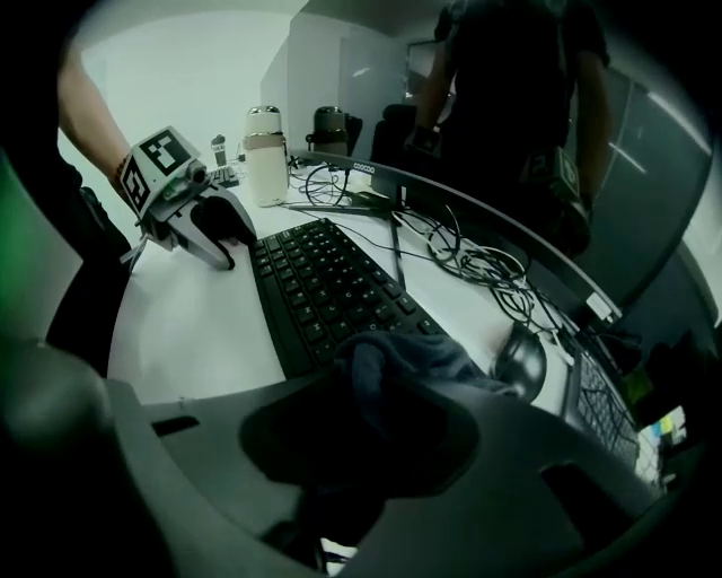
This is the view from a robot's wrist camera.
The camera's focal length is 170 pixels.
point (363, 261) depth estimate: 19 cm
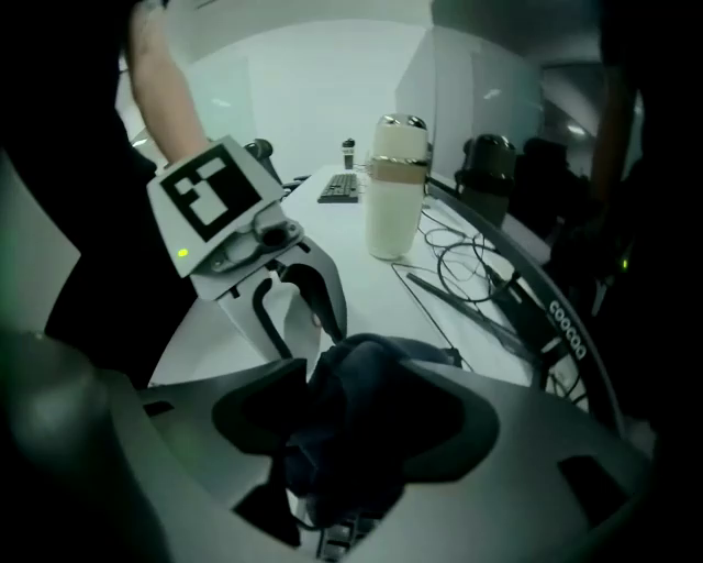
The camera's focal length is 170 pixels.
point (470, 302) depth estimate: 20 cm
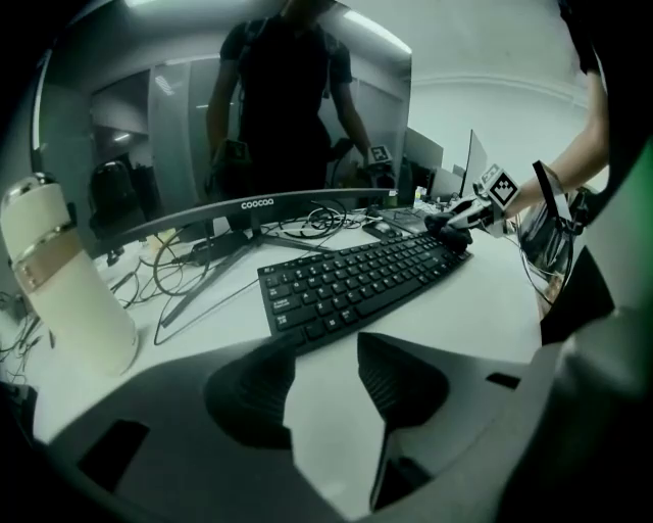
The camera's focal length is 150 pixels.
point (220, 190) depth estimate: 16 cm
